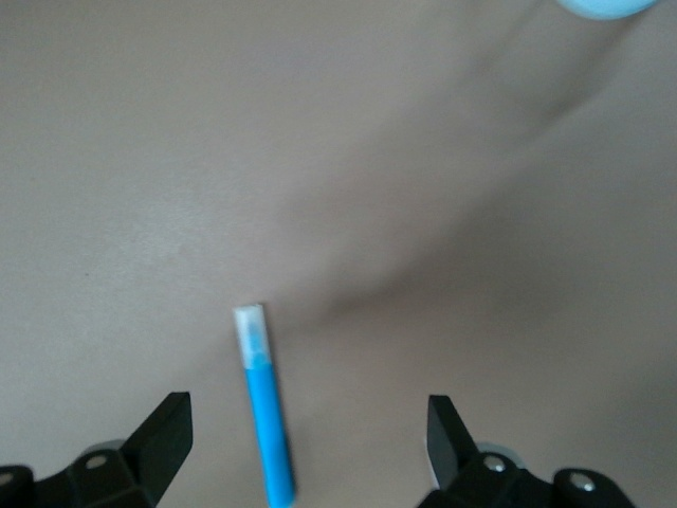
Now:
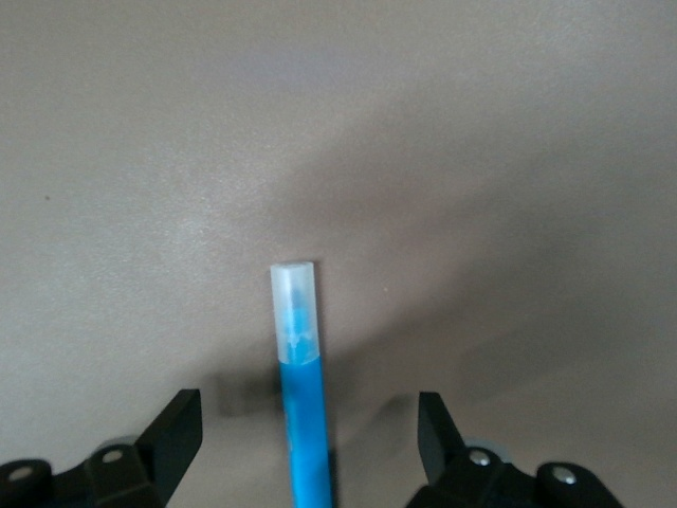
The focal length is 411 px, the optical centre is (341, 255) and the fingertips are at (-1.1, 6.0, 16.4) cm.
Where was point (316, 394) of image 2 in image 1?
[271, 390]
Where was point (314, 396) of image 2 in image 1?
[269, 392]
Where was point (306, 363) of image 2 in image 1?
[261, 369]
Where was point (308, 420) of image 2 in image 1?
[267, 409]
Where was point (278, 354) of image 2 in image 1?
[244, 364]
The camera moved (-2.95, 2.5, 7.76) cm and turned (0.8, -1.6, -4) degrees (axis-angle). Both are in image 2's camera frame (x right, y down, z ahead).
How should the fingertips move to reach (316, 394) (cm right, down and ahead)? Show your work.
Same point in image 1: (271, 390)
Lens distortion: small
Without the rotation = (271, 390) rotated by (-0.8, 1.6, 4) degrees = (273, 391)
Shift in x = 273 - 316 = -43 px
Pixels from centre = 273 - 341 = -68 px
Depth = (focal length * move right - pixels from centre * move ahead) / shift = (411 * (-2.95) - (-68) * 7.76) / (-43) = (-1212.45 - (-527.68)) / (-43) = -684.77 / (-43) = 15.9 cm
Right of the camera = (x - centre x) * depth / focal length = (316 - 341) * 15.9 / 411 = -1.0 cm
Down from the camera = (y - centre y) * depth / focal length = (394 - 255) * 15.9 / 411 = 5.4 cm
From the fingertips = (right, down, depth) - fingertips = (-1.0, 5.4, 15.9) - (-1.1, 6.0, 16.4) = (0.1, -0.6, -0.5) cm
Between the fingers? yes
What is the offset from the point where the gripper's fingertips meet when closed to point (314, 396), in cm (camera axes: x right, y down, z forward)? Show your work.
Same point in image 1: (269, 392)
Lens distortion: small
Without the rotation = (269, 392) rotated by (-0.8, 1.6, 4) degrees = (271, 393)
Shift in x = 271 - 314 = -43 px
Pixels from centre = 271 - 341 = -70 px
Depth = (focal length * move right - pixels from centre * move ahead) / shift = (411 * (-2.95) - (-70) * 7.76) / (-43) = (-1212.45 - (-543.2)) / (-43) = -669.25 / (-43) = 15.6 cm
Right of the camera = (x - centre x) * depth / focal length = (314 - 341) * 15.6 / 411 = -1.0 cm
Down from the camera = (y - centre y) * depth / focal length = (396 - 255) * 15.6 / 411 = 5.4 cm
From the fingertips = (right, down, depth) - fingertips = (-1.0, 5.4, 15.6) - (-1.1, 6.0, 16.4) = (0.1, -0.6, -0.8) cm
Between the fingers? yes
